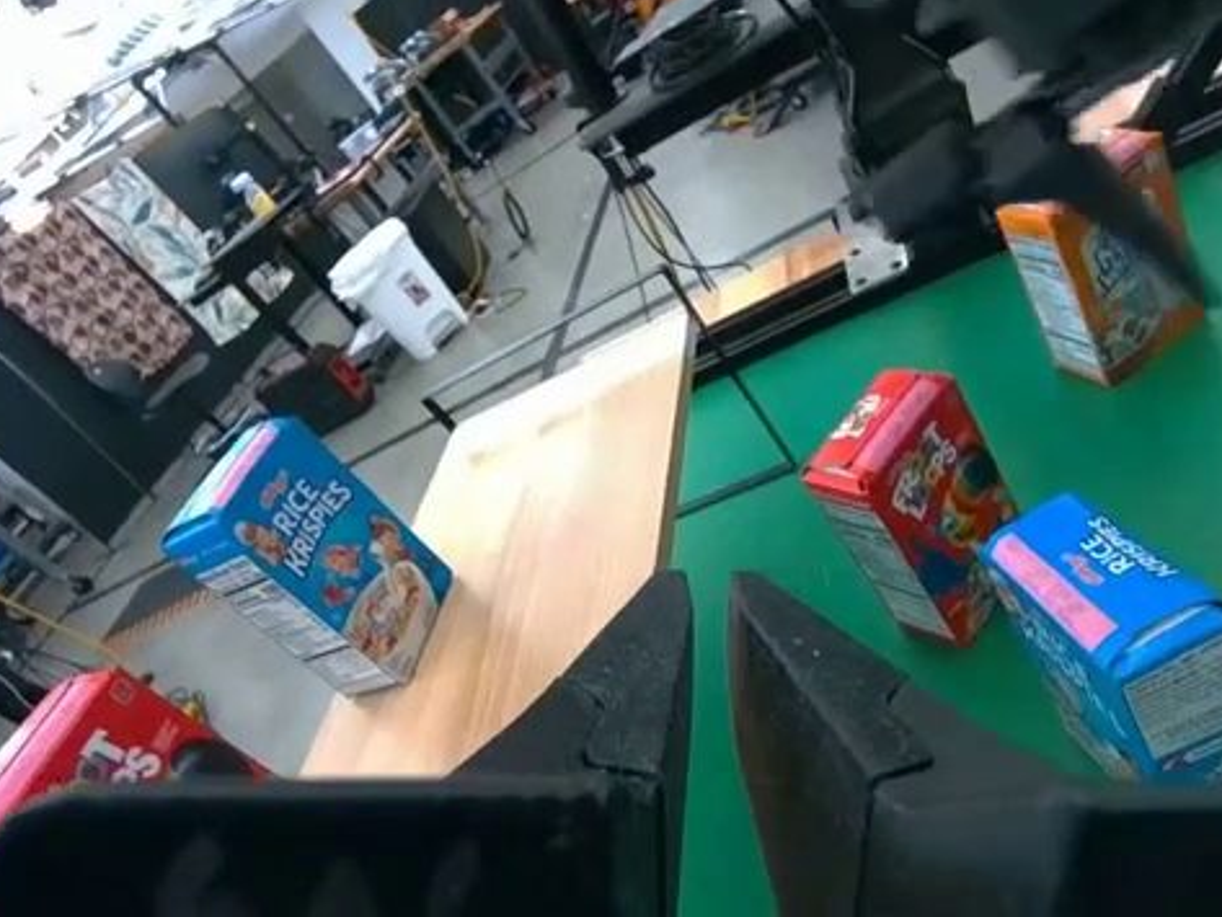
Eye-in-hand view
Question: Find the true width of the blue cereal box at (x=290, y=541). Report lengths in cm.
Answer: 8.0

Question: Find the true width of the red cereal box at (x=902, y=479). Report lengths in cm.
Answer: 8.0

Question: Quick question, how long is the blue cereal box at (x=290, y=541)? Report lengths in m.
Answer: 0.127

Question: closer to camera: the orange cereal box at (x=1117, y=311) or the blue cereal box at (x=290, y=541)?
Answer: blue cereal box

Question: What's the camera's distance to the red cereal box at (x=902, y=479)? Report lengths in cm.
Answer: 36.9

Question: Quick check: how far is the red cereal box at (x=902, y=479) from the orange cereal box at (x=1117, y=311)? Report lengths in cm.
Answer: 19.7

